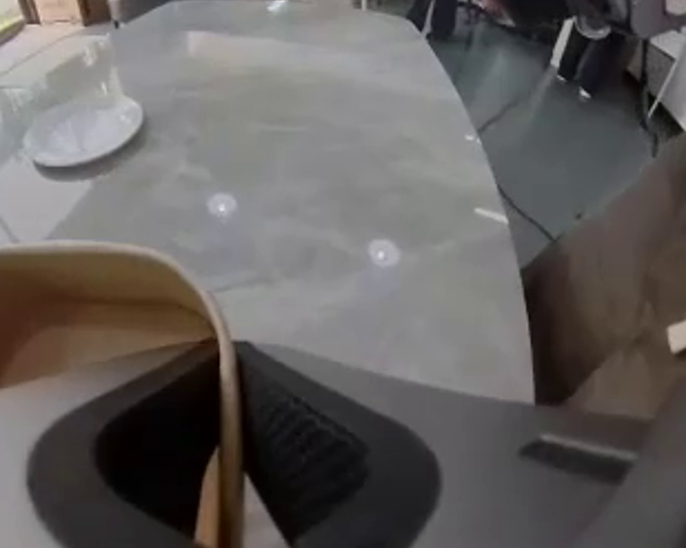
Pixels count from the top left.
Prompt: Camera distance of pixel <427, 80>?
Response: 20.1 inches

Prompt: Between pixel <427, 80> and pixel <529, 100>, what's the distance?
Response: 95.8 inches

Prompt: Report the depth value at pixel <529, 100>.
Response: 92.4 inches

